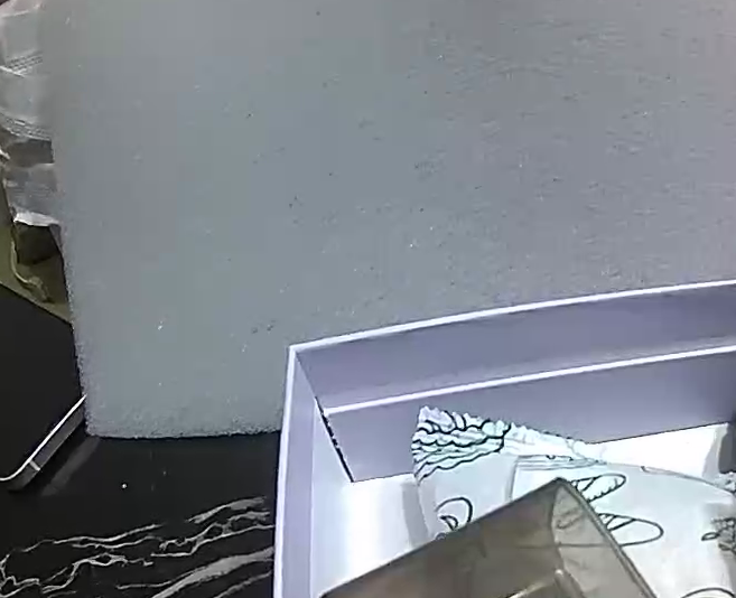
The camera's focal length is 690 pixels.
* **depth reading for the point at (525, 26):** 0.160 meters.
* **depth reading for the point at (534, 528):** 0.098 meters.
* **depth reading for the point at (134, 371):** 0.227 meters.
* **depth reading for the point at (654, 456):** 0.176 meters.
* **depth reading for the point at (168, 35):** 0.190 meters.
* **depth reading for the point at (680, 416):** 0.175 meters.
